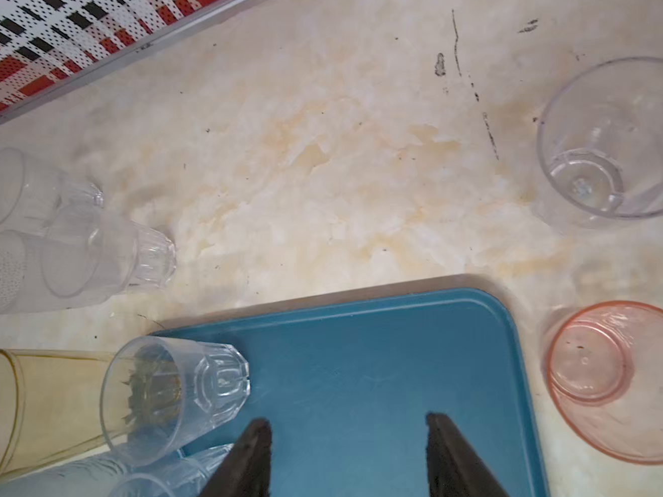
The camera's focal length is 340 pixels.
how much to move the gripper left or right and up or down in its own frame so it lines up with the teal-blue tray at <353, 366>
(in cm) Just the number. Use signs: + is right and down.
[0.6, 12.4]
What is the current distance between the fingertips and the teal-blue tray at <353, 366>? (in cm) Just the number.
20.2
